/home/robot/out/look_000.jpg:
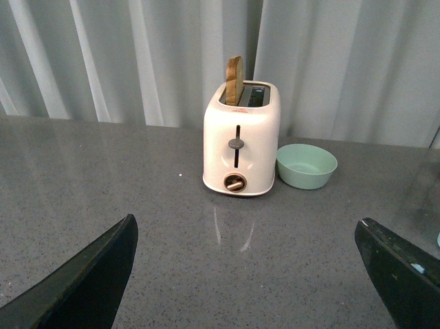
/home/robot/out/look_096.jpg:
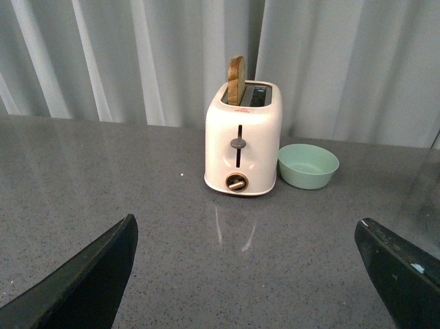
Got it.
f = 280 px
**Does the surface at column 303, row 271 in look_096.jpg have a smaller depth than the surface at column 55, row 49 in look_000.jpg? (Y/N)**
Y

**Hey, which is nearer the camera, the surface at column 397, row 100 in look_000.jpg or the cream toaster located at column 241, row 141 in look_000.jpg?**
The cream toaster located at column 241, row 141 in look_000.jpg

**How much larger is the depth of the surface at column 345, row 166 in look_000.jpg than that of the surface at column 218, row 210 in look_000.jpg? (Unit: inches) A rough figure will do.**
Roughly 5 in

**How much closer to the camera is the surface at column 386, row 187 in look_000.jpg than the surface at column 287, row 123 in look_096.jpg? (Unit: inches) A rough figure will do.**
8 in

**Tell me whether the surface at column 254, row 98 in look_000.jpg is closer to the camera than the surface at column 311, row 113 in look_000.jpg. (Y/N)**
Y

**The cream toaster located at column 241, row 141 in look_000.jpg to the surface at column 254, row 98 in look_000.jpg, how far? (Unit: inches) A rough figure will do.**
Roughly 6 in

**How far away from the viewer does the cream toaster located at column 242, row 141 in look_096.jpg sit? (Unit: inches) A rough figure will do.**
Roughly 17 in

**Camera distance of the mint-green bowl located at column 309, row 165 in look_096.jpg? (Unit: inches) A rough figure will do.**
Roughly 24 in

